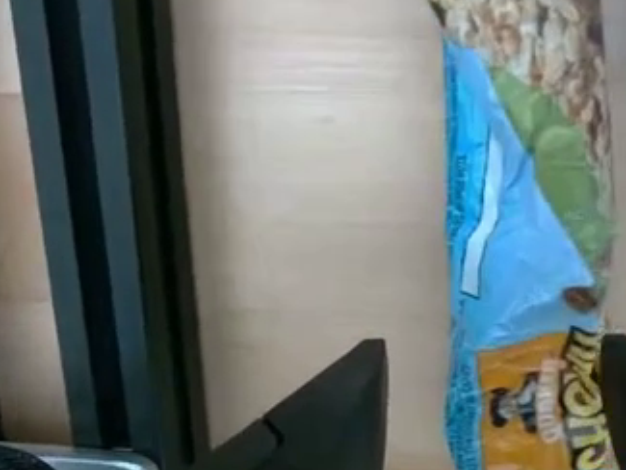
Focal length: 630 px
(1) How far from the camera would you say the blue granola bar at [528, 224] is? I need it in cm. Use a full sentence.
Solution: Relative to the camera, the blue granola bar at [528, 224] sits at a depth of 10.0 centimeters.
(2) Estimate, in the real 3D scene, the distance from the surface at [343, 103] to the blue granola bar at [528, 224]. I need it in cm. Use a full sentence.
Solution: Taking depth into account, the surface at [343, 103] and the blue granola bar at [528, 224] are 5.0 centimeters apart.
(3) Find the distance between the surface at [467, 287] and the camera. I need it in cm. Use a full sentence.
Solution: The distance between the lens and the surface at [467, 287] is 10.6 centimeters.
